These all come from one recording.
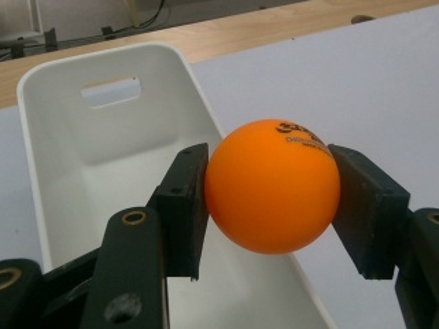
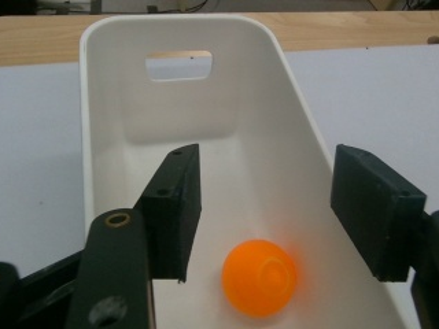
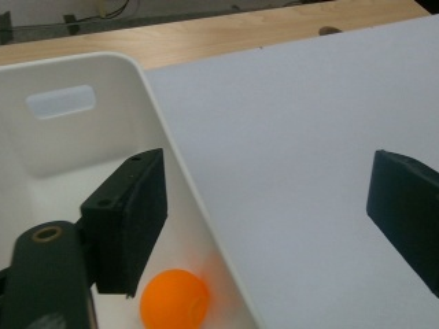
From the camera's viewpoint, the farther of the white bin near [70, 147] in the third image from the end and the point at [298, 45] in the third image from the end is the point at [298, 45] in the third image from the end.
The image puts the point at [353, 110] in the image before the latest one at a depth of 28 cm.
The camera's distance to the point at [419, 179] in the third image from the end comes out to 26 cm.
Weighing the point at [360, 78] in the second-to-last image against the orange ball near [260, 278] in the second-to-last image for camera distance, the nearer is the orange ball near [260, 278] in the second-to-last image.
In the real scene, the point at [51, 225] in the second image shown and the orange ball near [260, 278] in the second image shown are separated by 14 cm, point to point.
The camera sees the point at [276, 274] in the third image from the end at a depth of 15 cm.
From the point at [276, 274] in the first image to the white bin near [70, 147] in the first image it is 18 cm.
